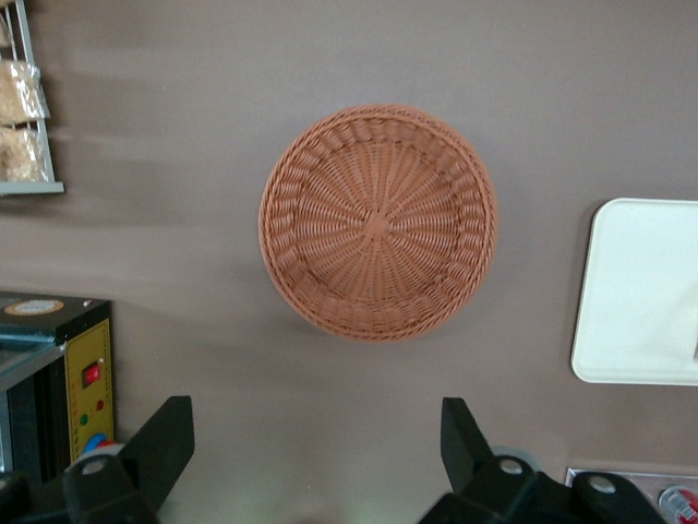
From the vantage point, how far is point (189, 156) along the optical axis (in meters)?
0.56

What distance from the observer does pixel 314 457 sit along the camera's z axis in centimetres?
65.0

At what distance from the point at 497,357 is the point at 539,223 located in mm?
200

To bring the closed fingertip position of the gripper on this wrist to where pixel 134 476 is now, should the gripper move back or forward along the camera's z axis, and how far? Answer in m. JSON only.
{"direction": "back", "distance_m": 0.052}

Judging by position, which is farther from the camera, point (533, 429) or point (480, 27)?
point (533, 429)

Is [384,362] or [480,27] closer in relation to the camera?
[480,27]

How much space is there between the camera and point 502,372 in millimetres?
621

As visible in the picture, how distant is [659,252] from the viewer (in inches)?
22.87

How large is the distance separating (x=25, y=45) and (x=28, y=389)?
1.354ft

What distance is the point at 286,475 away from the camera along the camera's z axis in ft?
2.15

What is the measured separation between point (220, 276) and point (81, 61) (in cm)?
32.3

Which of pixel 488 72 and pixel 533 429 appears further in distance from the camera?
pixel 533 429

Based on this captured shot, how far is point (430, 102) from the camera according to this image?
1.781 feet

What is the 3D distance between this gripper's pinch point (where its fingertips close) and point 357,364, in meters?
0.46

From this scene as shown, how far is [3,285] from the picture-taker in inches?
23.41

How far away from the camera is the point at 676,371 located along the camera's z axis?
0.62 meters

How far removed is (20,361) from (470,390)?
561 mm

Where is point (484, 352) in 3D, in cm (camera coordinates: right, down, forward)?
(19.3, 12.2, 61.4)

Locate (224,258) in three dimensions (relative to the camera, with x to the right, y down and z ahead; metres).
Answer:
(-0.177, -0.013, 0.586)

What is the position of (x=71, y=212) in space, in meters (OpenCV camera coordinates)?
(-0.383, -0.076, 0.573)

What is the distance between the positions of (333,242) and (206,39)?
0.30 m

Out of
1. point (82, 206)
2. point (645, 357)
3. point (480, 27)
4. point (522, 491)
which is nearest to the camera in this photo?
point (522, 491)

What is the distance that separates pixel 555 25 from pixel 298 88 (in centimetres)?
33.2

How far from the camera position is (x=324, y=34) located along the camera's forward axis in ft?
1.73

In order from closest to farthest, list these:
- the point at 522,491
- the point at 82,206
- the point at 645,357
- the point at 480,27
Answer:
the point at 522,491, the point at 480,27, the point at 82,206, the point at 645,357

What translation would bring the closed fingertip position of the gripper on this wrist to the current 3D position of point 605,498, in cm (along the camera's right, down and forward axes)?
(6.7, -0.3, -7.3)

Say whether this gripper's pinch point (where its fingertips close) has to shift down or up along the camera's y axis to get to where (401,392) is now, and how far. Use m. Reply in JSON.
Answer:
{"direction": "down", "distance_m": 0.132}
